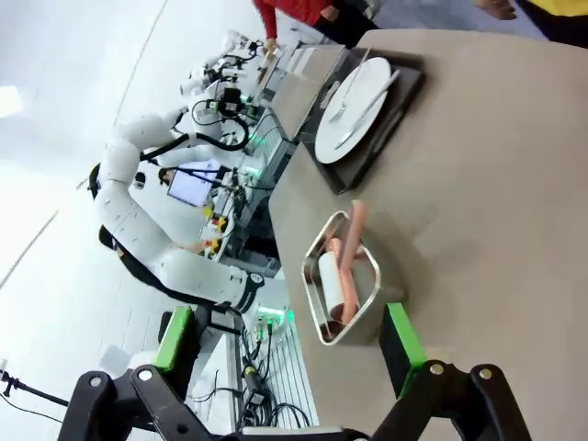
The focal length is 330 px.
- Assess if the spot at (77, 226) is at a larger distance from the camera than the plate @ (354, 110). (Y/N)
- Y
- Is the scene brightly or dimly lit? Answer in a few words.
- Brightly lit
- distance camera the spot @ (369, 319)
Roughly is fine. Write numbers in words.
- three hundred seventy-three millimetres
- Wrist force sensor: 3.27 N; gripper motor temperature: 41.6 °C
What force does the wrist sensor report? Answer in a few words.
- 3.27 N
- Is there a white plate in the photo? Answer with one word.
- Yes
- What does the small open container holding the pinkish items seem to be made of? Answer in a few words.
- Shiny metal
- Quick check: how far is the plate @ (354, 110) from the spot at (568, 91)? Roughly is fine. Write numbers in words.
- four hundred seventy-one millimetres
